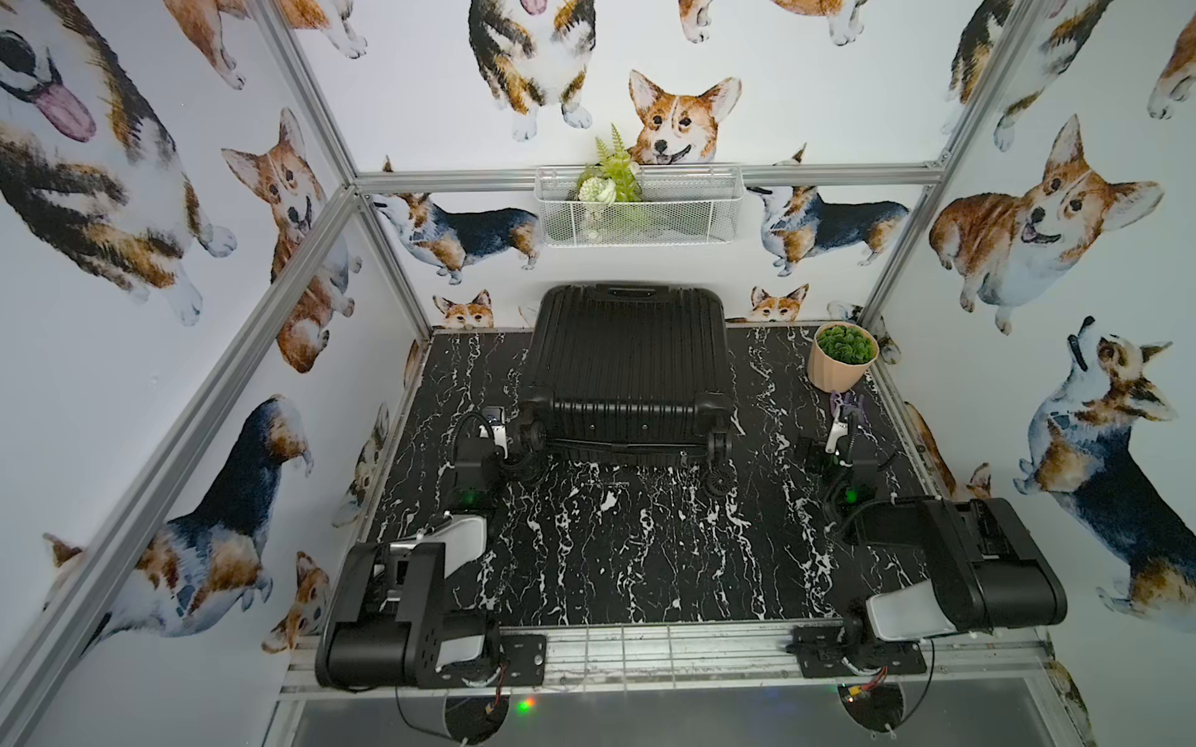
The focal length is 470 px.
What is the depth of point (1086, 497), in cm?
70.6
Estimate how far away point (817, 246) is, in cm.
111.9
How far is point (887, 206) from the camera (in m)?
1.025
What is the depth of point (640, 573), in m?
0.839
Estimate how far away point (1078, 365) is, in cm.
70.5
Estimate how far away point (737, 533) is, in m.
0.887
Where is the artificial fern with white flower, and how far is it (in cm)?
(598, 192), 84.4 cm
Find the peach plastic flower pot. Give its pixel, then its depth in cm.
(830, 375), 103.9 cm
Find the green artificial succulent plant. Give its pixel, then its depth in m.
(846, 344), 1.047 m
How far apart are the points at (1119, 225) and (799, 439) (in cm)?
54.3
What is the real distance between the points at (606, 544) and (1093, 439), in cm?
78.1
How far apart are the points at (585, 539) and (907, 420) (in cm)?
80.6
